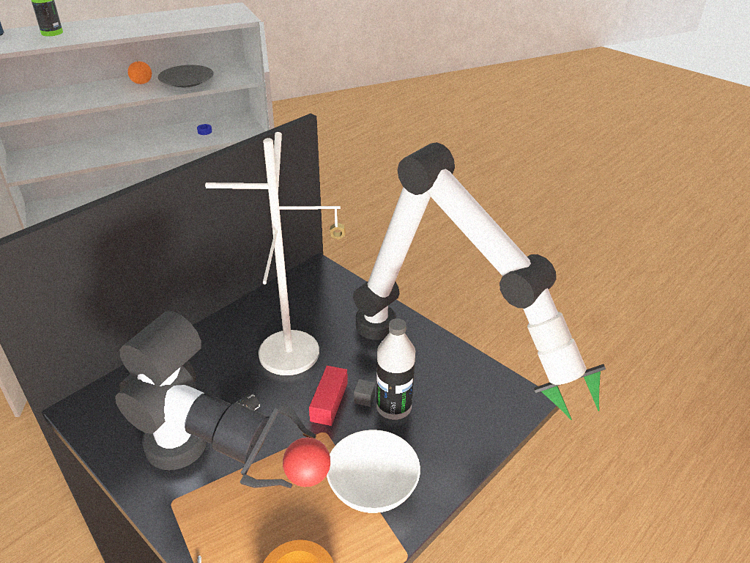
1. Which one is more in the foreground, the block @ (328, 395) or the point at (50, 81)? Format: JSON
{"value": "block @ (328, 395)"}
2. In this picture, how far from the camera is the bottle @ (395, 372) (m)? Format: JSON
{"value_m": 1.17}
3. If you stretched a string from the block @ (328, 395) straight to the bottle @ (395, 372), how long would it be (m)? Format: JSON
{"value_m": 0.15}
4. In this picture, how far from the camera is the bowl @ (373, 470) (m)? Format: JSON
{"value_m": 1.15}
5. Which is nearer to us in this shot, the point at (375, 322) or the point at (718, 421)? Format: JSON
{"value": "point at (375, 322)"}
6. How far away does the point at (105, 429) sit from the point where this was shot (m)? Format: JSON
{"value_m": 1.22}
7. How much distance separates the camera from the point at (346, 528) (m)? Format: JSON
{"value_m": 1.07}
